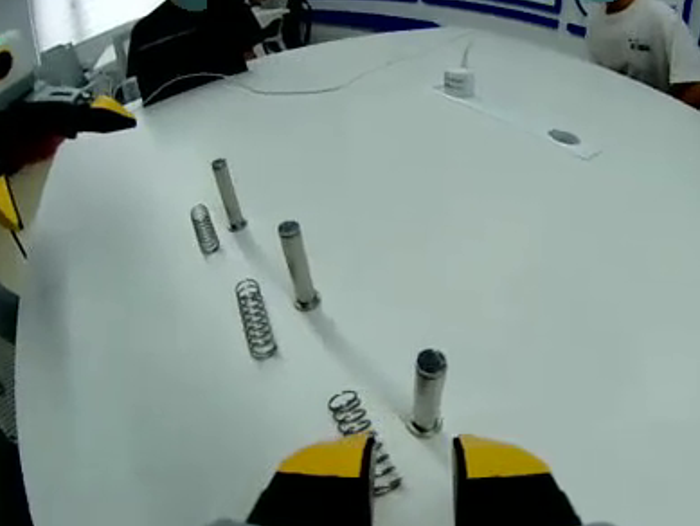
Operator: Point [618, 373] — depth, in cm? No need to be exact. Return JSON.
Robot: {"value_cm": 17}
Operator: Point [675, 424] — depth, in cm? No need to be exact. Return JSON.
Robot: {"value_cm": 14}
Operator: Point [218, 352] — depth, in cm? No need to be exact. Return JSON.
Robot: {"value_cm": 21}
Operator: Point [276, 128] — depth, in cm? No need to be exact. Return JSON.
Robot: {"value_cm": 43}
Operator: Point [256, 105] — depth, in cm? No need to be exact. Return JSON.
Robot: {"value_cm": 51}
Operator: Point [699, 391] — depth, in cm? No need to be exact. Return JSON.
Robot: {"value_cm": 14}
